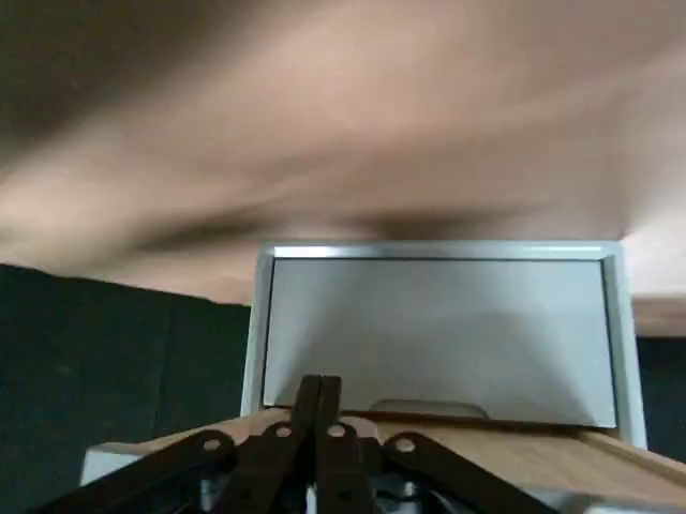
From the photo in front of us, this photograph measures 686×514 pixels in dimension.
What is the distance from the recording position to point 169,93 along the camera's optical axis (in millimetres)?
193

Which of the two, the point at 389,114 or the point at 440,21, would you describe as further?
the point at 389,114

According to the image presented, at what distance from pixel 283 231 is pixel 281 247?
39mm

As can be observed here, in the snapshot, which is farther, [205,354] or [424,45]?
[205,354]

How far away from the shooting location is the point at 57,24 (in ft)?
0.508

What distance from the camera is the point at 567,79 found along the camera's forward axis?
171 mm

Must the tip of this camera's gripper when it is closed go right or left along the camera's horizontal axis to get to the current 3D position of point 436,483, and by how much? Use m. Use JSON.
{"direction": "right", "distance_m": 0.028}

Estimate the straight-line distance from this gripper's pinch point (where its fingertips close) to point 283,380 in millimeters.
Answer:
262

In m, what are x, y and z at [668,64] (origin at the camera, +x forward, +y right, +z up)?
(0.160, 0.125, 0.077)

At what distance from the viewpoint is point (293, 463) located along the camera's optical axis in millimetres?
103

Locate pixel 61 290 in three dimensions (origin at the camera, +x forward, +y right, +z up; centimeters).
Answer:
(75.1, -51.6, -5.1)

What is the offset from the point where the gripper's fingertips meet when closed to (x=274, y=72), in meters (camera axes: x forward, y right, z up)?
(0.020, -0.021, 0.132)

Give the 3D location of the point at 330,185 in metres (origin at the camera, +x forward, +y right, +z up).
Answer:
(0.288, -0.010, 0.053)

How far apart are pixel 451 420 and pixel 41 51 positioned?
37.6 cm

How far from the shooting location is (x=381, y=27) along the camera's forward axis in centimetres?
14.9

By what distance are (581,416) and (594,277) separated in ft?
0.404

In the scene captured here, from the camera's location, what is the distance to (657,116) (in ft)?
0.631

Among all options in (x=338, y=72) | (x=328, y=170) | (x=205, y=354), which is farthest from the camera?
(x=205, y=354)

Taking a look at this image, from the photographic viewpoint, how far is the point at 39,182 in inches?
12.03

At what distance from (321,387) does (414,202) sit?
0.203 metres

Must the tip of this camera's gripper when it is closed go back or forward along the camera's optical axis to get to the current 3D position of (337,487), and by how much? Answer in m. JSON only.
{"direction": "back", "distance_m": 0.077}

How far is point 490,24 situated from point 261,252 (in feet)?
1.091

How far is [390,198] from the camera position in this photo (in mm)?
307

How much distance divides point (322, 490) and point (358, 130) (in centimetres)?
17.9

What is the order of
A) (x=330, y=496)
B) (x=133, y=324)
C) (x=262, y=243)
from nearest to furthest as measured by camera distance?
(x=330, y=496)
(x=262, y=243)
(x=133, y=324)

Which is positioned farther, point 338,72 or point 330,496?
point 338,72

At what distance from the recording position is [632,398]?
13.52 inches
